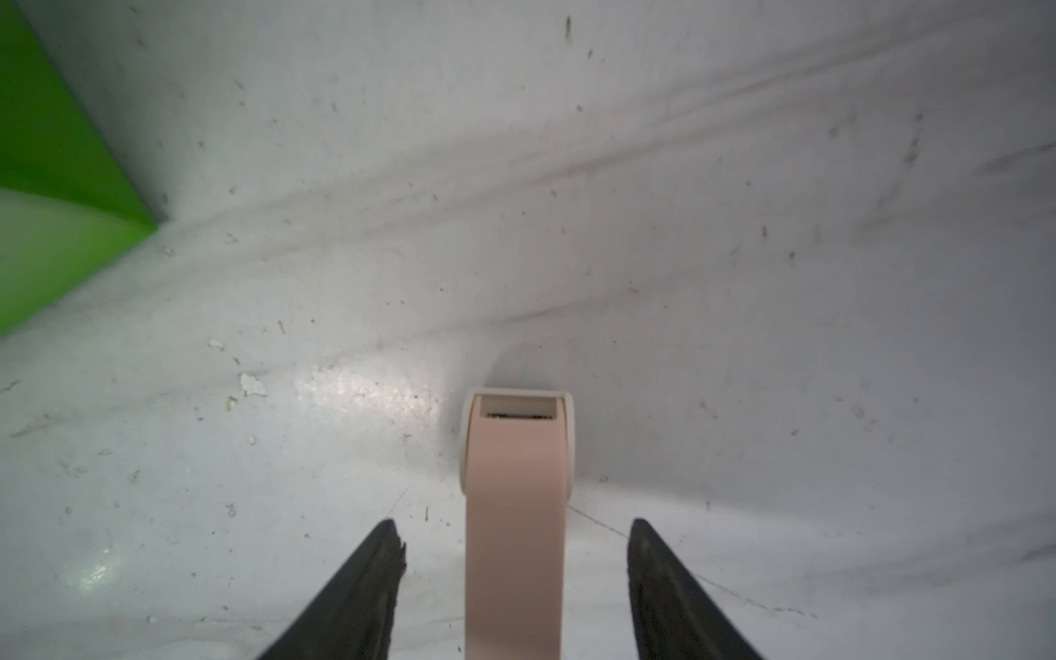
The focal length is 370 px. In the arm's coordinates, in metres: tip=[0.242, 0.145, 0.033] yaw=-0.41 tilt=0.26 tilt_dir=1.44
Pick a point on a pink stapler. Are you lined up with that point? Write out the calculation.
Pink stapler: pixel (517, 451)
Going straight down, the gripper lands at: (515, 540)
Error right in the image ≈ 0.000 m
Error up in the image ≈ 0.024 m
Image right, in the arm's axes = (cos(yaw), sin(yaw)) = (cos(-0.41), sin(-0.41)) = (0.917, -0.399)
Image up, in the arm's axes = (-sin(yaw), cos(yaw)) = (0.399, 0.917)
Move = error right · image right + error up · image up = 0.000 · (0.917, -0.399) + 0.024 · (0.399, 0.917) = (0.010, 0.022) m
New position = tip + move = (0.242, 0.145) + (0.010, 0.022) = (0.252, 0.167) m
Length of the move = √(0.010² + 0.022²) = 0.024 m
Lined up (within 0.02 m)? 0.024 ≥ 0.02, so no
